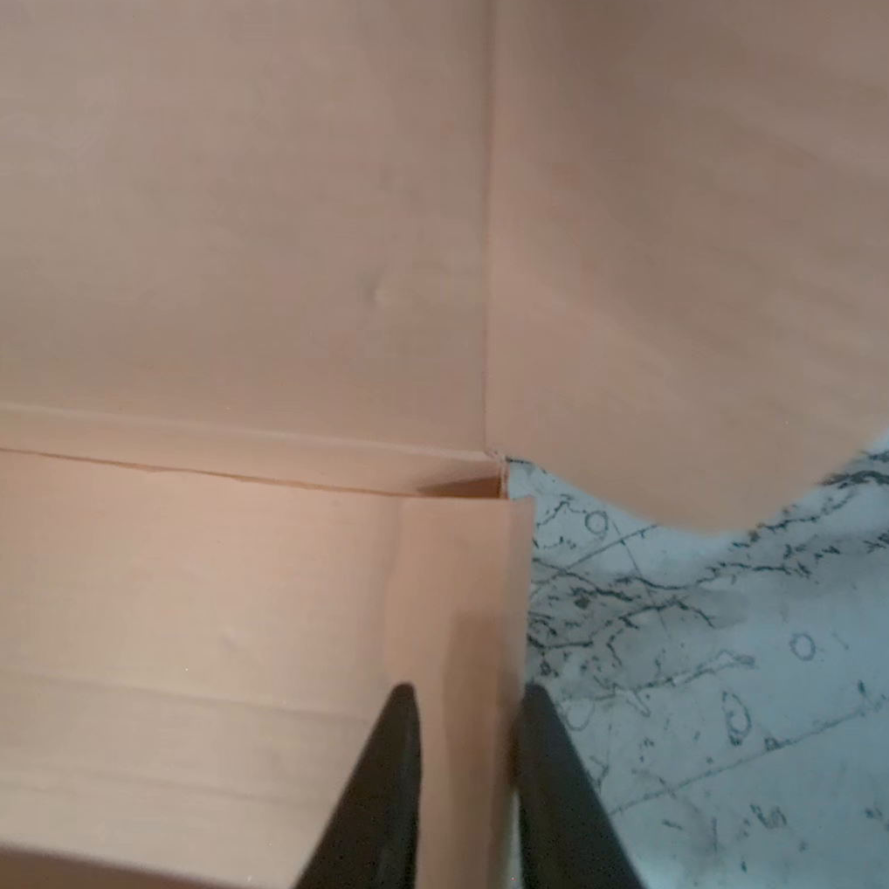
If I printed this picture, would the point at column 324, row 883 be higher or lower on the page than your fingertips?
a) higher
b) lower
b) lower

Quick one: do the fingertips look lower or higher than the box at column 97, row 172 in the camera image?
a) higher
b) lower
b) lower

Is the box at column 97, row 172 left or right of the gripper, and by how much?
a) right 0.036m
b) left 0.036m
b) left 0.036m

